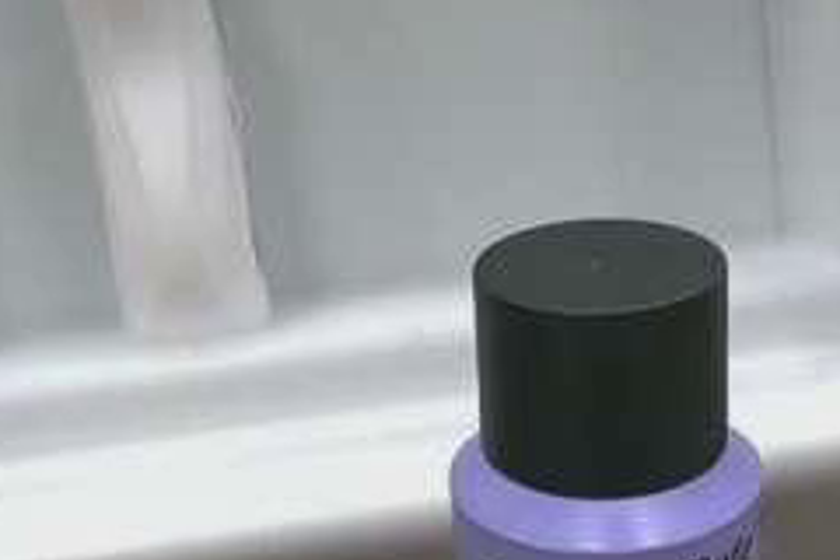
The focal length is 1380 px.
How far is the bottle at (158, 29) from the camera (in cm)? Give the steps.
Real span ~ 3.3 cm
Opposite edges: (80, 45), (210, 20)
Span in the image = sqrt((210 - 80)**2 + (45 - 20)**2) = 132 px
Depth = focal length * real span / span in the image = 1380 * 3.3 / 132 = 34.5 cm
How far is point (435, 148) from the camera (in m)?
0.422
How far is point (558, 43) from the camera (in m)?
0.422
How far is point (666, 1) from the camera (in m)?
0.424
